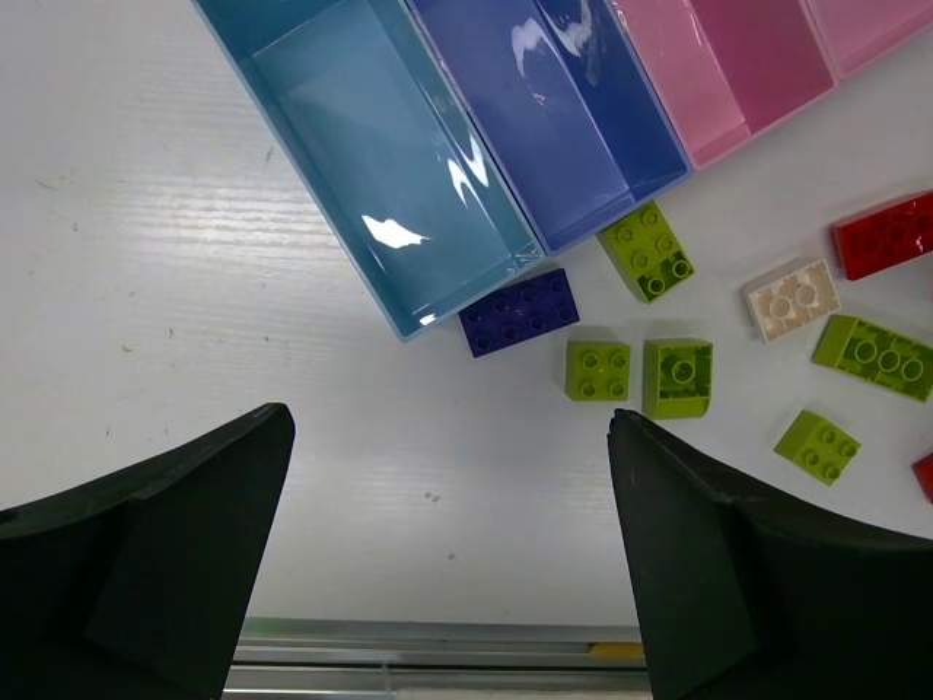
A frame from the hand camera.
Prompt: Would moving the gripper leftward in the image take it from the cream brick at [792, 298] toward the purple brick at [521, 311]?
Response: yes

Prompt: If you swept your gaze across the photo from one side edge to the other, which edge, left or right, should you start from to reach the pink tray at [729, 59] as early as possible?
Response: right

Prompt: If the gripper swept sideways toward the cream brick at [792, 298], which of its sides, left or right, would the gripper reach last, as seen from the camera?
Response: right

